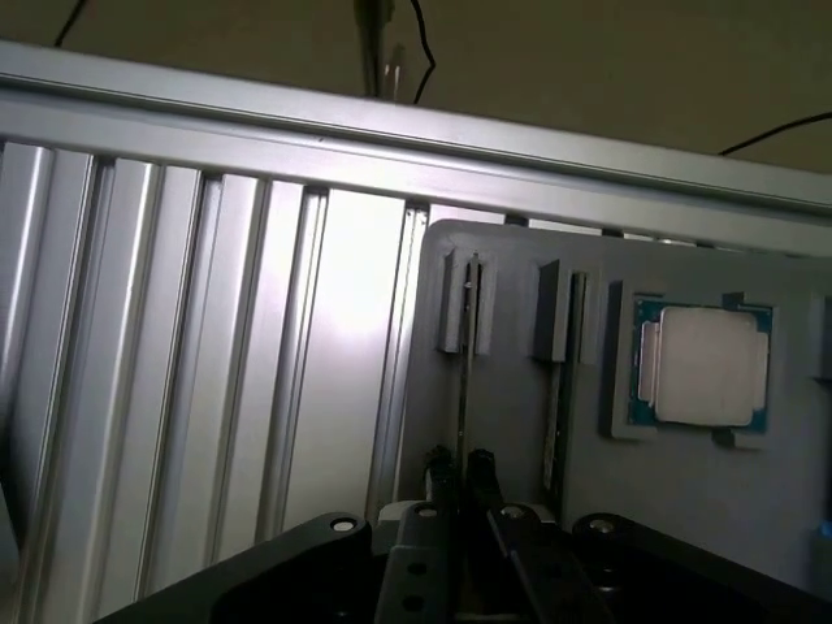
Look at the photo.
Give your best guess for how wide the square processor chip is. 2.0 in
